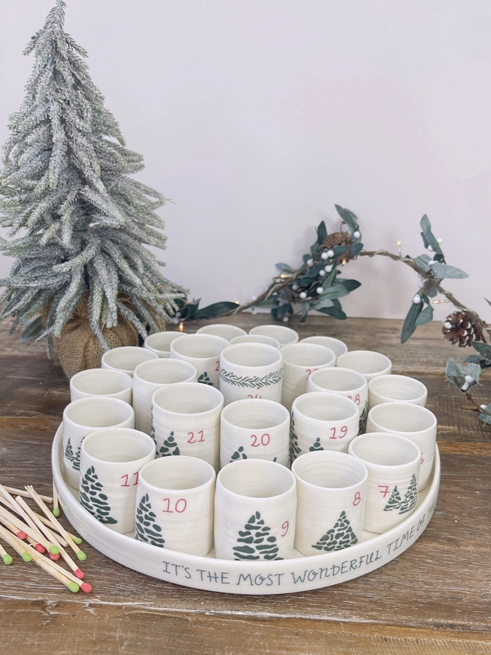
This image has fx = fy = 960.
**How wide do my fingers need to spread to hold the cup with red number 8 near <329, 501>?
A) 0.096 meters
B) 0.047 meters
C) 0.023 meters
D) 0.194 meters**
B) 0.047 meters

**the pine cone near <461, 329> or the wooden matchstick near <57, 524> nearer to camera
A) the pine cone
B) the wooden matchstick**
B) the wooden matchstick

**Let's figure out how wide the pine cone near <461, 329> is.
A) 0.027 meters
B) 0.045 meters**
B) 0.045 meters

